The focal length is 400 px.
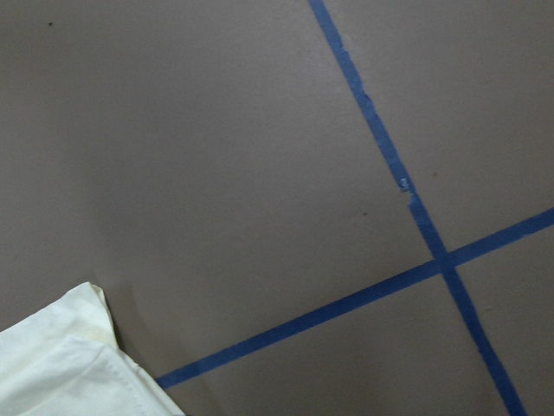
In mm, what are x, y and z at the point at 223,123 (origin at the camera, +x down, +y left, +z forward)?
(-65, 43, 314)

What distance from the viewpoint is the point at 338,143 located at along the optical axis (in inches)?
11.63

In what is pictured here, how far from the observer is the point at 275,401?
278 mm

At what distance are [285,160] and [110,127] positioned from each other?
15.1cm

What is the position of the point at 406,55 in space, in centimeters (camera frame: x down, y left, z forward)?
(-11.2, -9.5, 29.5)

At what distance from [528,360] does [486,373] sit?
0.090 feet

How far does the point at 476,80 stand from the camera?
0.929ft

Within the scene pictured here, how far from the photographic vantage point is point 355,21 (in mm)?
306

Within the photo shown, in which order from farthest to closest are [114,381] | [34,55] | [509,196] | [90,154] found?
1. [34,55]
2. [90,154]
3. [114,381]
4. [509,196]

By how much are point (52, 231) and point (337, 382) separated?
0.829 ft

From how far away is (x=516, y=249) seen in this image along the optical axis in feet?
0.866

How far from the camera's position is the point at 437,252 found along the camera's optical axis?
0.272m

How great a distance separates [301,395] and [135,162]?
0.711ft

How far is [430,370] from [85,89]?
0.346 metres

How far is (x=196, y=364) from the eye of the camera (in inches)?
11.45

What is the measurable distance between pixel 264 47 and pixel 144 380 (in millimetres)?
268

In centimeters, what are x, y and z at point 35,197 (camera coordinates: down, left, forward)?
(-0.8, 20.4, 33.6)

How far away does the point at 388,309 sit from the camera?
0.897ft

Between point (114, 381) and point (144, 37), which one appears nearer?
point (114, 381)

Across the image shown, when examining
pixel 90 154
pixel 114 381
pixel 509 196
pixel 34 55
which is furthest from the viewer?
pixel 34 55

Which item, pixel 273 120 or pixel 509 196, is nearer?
pixel 509 196

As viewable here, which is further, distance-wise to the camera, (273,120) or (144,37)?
(144,37)

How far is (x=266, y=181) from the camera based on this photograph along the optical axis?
30.1cm
